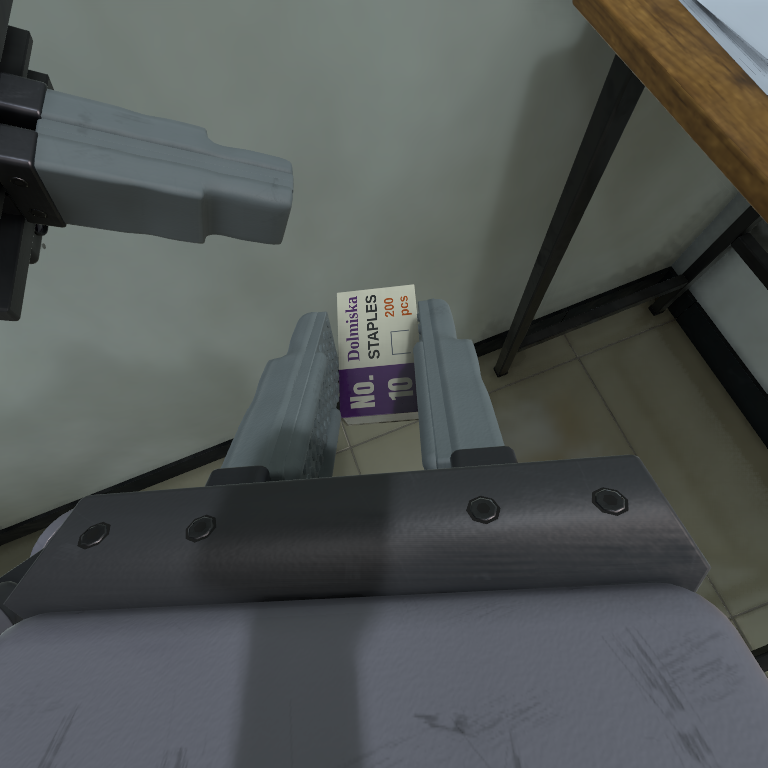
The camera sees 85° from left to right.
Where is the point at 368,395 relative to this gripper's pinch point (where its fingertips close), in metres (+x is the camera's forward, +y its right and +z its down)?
(-0.004, -0.003, 0.020)

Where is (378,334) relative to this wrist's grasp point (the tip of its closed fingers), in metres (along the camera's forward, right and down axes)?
(0.003, 0.000, -0.002)

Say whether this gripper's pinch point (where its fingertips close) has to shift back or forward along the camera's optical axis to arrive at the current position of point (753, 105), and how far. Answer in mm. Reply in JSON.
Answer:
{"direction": "forward", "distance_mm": 97}

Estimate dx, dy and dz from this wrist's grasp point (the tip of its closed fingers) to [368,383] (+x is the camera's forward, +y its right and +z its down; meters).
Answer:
(-0.002, -0.003, 0.016)

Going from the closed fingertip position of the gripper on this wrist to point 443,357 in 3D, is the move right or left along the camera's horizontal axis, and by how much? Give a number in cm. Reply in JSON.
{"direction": "right", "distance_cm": 1.8}

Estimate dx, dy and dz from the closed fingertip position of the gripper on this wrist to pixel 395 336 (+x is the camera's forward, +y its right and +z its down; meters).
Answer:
(0.002, 0.007, -0.001)

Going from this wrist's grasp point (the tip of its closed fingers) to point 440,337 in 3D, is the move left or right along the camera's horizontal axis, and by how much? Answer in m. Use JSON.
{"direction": "right", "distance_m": 0.019}

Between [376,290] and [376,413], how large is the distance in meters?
0.049

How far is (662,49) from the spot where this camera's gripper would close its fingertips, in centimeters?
30.0

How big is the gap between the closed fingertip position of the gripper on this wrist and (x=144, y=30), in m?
0.282

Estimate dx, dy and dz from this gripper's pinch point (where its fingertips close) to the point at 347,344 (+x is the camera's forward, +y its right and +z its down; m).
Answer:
(0.003, -0.011, 0.001)

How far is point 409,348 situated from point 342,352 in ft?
0.082

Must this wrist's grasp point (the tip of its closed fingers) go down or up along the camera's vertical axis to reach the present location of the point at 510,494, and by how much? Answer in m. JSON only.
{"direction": "down", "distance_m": 0.033}

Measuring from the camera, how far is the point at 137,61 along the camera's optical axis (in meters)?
0.279

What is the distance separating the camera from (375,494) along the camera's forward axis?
6.5cm

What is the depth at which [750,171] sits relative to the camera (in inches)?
9.47

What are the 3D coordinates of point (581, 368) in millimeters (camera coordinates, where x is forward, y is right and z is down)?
(1014, 483, -38)

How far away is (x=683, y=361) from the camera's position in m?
0.991

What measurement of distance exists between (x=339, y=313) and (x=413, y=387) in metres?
0.042

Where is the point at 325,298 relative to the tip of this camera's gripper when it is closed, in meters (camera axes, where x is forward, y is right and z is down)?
(0.449, -0.082, -0.108)
